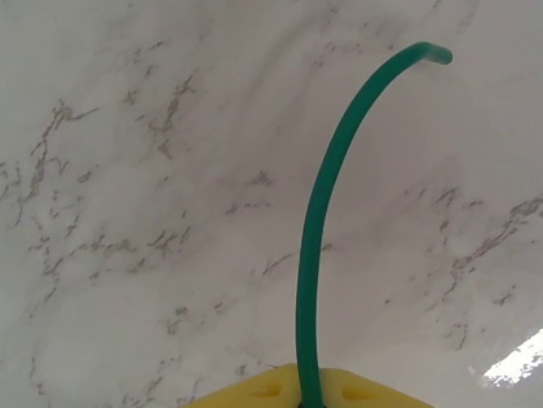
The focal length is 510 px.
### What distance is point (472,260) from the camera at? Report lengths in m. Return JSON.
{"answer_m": 0.12}

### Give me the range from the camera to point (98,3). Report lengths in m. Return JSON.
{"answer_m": 0.13}

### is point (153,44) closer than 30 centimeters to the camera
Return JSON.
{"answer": true}

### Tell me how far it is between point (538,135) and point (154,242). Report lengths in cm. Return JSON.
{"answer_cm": 10}

